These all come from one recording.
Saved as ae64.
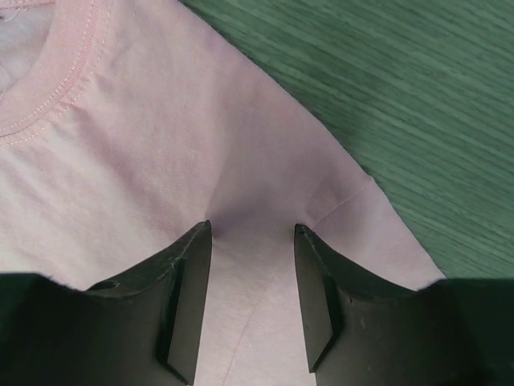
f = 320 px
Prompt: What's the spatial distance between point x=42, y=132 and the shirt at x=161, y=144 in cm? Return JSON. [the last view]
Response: {"estimate_cm": 5.5}

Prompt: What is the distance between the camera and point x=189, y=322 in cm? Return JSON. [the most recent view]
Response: {"estimate_cm": 10.2}

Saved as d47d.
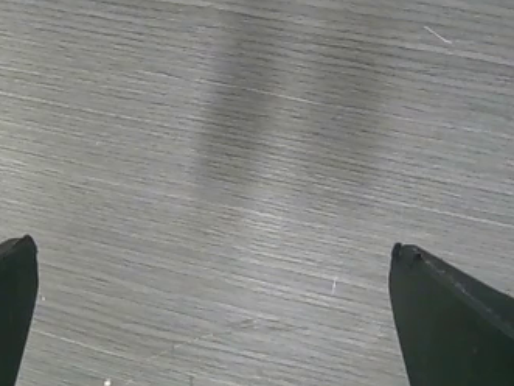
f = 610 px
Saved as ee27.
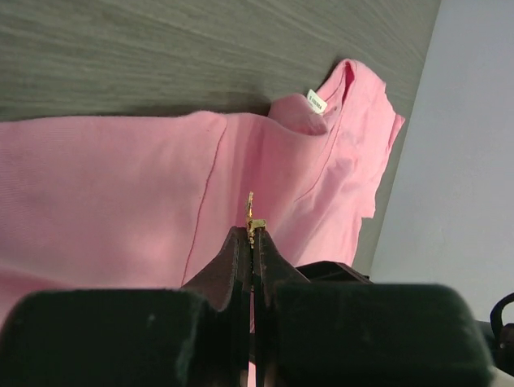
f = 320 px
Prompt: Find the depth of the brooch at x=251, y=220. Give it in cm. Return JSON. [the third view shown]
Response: {"estimate_cm": 14.7}

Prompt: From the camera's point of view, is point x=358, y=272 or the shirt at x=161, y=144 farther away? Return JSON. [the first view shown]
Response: {"estimate": "shirt at x=161, y=144"}

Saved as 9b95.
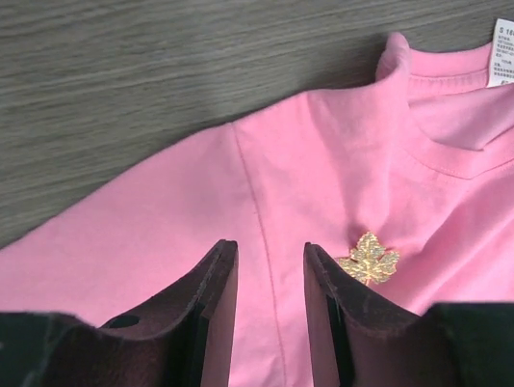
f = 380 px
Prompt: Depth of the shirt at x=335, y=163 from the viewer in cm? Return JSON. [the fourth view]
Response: {"estimate_cm": 21.6}

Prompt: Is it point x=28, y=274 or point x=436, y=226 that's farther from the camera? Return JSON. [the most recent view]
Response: {"estimate": "point x=436, y=226"}

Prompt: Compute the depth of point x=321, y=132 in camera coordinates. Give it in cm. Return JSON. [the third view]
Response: {"estimate_cm": 23.1}

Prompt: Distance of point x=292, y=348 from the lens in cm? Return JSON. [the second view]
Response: {"estimate_cm": 28.4}

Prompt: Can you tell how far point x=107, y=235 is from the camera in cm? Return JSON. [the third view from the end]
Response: {"estimate_cm": 28.2}

